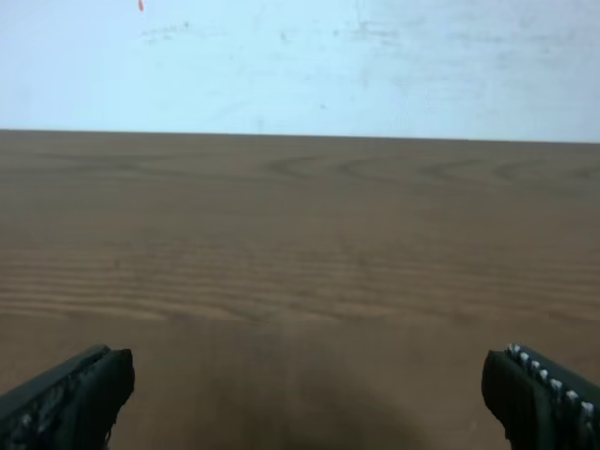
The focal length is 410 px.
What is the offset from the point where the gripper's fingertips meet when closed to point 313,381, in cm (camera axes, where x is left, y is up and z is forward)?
(-0.7, -7.0, 17.4)

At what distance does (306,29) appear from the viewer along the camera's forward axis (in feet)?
1.689

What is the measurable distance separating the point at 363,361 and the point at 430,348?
5.2 centimetres

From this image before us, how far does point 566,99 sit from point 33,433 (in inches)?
26.94

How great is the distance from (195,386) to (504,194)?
1.301ft

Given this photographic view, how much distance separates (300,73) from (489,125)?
284mm

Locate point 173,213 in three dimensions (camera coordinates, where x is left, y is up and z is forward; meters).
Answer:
(0.133, 0.013, 0.430)

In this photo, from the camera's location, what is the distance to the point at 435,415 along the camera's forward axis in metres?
0.251

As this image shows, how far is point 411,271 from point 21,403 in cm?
32.7

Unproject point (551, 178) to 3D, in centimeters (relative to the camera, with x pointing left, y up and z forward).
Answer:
(-32.0, 6.0, 50.4)

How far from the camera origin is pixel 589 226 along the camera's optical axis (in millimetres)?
420

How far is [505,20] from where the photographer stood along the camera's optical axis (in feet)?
1.658

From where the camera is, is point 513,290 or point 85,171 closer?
point 513,290

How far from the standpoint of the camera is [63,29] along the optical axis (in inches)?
20.52

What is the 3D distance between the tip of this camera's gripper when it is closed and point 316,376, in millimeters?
191

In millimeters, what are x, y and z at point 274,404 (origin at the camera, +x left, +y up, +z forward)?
(16, -114, 257)

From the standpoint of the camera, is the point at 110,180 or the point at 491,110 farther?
the point at 491,110

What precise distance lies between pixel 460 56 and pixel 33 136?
600 mm

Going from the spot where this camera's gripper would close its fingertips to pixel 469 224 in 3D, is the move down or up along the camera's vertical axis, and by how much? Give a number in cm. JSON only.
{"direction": "up", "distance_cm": 3.5}

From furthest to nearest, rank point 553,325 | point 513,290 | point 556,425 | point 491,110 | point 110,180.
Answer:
1. point 491,110
2. point 110,180
3. point 513,290
4. point 553,325
5. point 556,425

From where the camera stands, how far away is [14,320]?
0.310 m

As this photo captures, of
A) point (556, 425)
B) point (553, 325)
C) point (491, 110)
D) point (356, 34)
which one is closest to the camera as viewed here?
point (556, 425)

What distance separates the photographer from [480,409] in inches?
10.00

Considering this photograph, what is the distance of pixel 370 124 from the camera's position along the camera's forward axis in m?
0.584

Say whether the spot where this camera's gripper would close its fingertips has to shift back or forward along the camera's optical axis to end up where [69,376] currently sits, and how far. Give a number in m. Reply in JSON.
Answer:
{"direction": "back", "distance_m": 0.020}

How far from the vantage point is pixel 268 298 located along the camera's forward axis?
1.090ft
